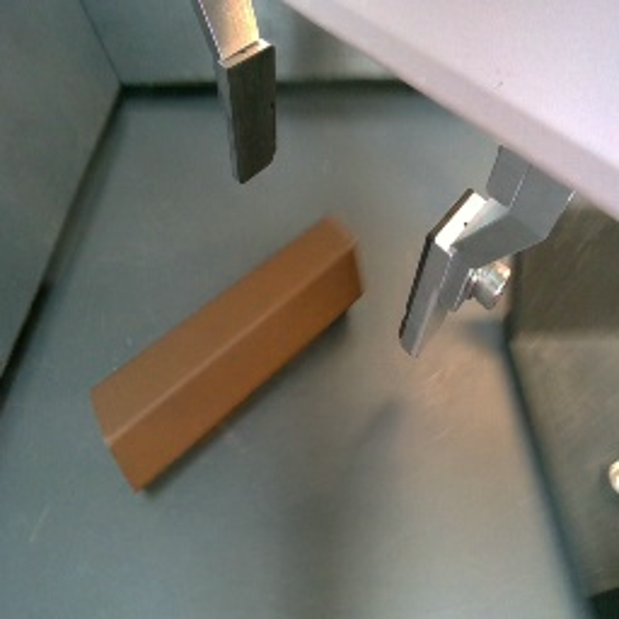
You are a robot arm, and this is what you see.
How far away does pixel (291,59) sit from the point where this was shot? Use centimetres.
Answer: 24.0 centimetres
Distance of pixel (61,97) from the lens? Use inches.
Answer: 8.0 inches
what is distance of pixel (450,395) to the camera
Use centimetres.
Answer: 15.1 centimetres
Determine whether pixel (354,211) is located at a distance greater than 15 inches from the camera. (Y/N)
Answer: N
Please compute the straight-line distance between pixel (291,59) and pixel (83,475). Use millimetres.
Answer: 208 millimetres
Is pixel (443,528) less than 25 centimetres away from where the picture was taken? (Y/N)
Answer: Y
